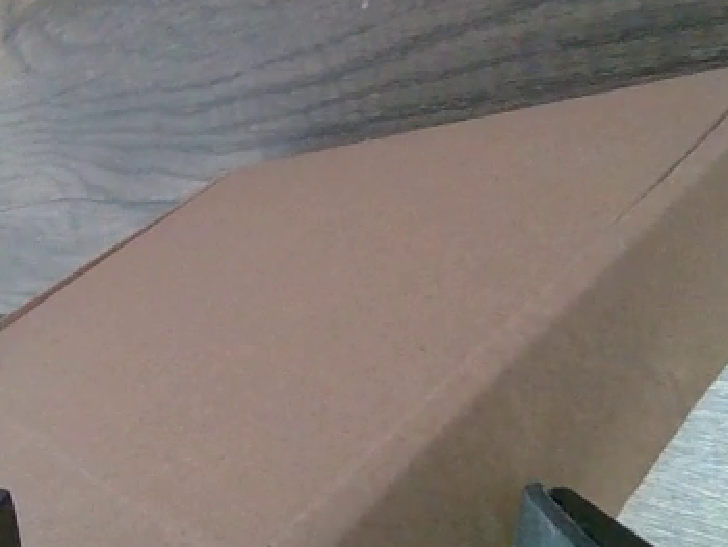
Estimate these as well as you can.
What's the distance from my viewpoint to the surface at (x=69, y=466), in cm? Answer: about 12.8 centimeters
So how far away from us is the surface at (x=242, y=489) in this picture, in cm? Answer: about 10.1 centimeters
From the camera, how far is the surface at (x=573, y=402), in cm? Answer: about 10.9 centimeters
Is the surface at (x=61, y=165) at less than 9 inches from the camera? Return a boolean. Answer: false
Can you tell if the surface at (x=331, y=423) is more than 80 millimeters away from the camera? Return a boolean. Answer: true
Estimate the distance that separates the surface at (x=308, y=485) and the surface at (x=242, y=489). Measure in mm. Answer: about 10 millimeters
